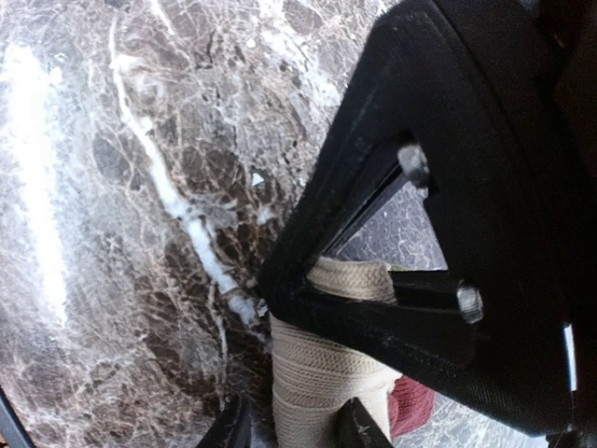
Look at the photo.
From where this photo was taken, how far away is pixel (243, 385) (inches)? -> Pixel (243, 385) appears at a camera distance of 3.7 inches.
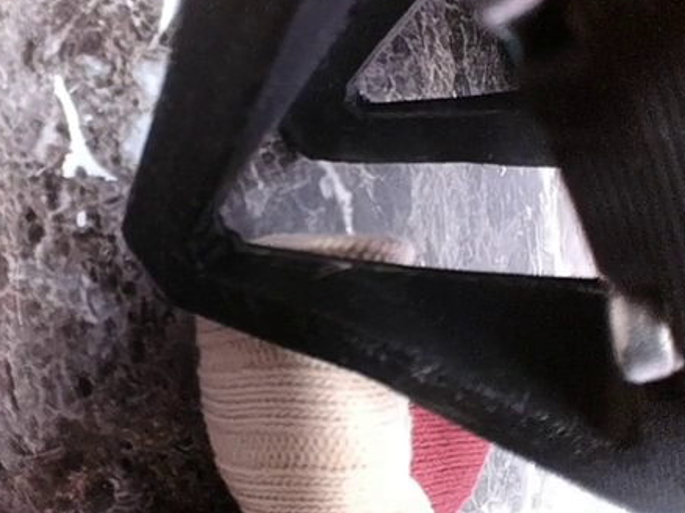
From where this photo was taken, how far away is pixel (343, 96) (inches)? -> Pixel (343, 96) appears at a camera distance of 3.6 inches.
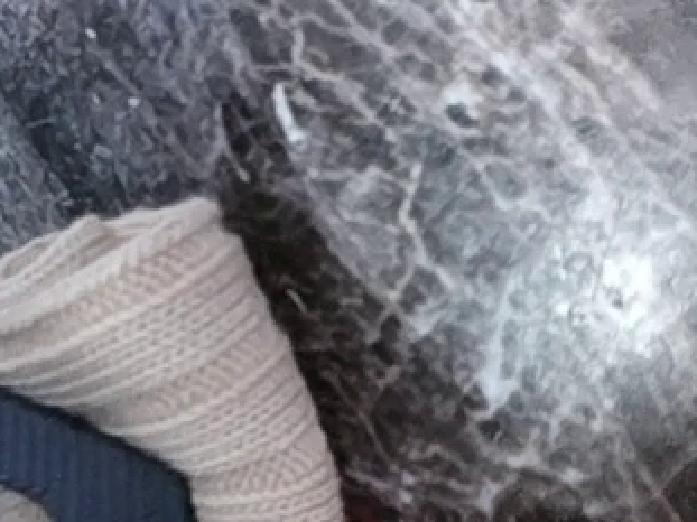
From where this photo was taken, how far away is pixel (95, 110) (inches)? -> Pixel (95, 110) appears at a camera distance of 3.8 inches.
